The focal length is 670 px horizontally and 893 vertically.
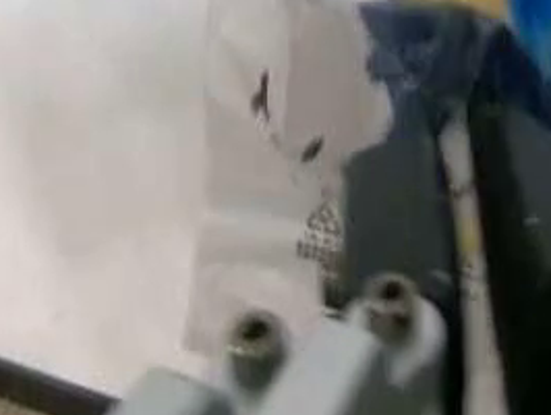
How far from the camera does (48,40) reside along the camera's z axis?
0.68 m

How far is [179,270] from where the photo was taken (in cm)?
69.2

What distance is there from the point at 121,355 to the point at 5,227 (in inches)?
7.25

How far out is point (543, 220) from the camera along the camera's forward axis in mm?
89

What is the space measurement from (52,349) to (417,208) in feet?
2.80

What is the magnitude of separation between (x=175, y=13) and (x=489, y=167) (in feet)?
1.62

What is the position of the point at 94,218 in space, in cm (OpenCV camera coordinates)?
(-18.5, 0.7, 74.3)

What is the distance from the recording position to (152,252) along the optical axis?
0.70 m

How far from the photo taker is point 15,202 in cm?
81.8

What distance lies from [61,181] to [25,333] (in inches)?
9.09

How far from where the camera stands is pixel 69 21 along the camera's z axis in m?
0.65

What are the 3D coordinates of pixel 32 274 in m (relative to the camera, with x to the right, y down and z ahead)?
(-0.282, 0.057, 0.856)

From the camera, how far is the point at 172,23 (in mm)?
579

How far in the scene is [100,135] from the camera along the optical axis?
2.254 ft

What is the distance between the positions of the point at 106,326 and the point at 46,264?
0.09 metres

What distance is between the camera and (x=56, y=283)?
0.83 m

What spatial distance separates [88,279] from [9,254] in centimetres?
13.5

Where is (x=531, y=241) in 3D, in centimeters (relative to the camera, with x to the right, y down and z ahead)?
(3.4, 0.4, 8.7)
